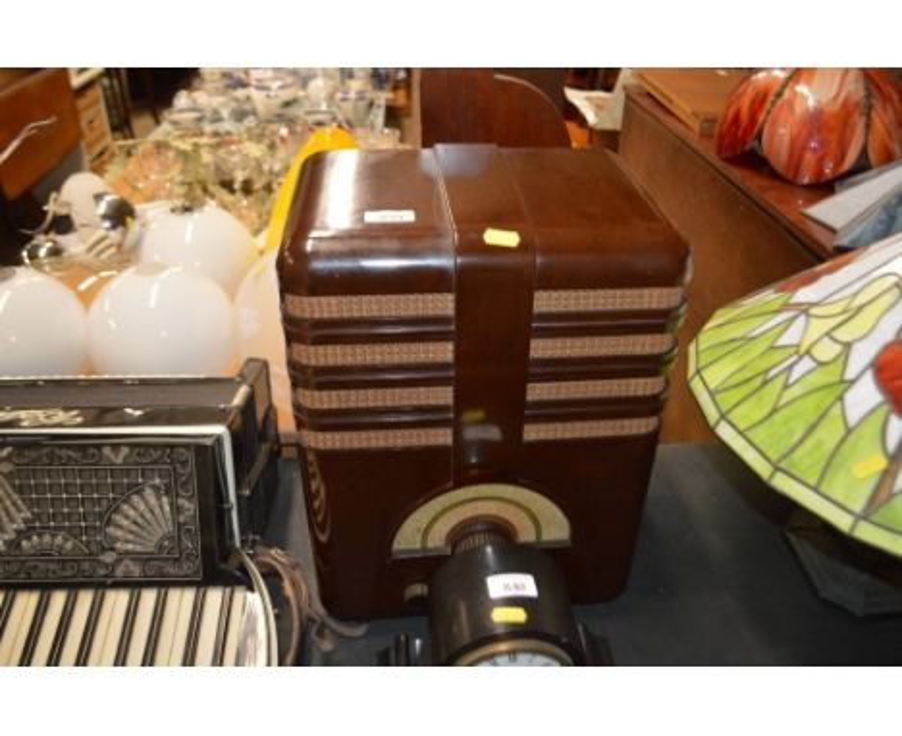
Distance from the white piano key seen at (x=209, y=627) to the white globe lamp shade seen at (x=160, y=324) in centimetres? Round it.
Roughly 32cm in a straight line.
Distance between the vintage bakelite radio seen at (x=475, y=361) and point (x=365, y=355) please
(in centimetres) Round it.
Looks like 9cm.
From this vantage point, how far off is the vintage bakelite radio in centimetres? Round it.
Close to 96cm.
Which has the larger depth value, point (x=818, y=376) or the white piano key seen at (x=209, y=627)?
the white piano key seen at (x=209, y=627)
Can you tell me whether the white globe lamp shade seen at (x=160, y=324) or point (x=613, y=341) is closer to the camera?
Going with point (x=613, y=341).
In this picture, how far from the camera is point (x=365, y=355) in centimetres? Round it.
The camera is 95cm from point (x=365, y=355).
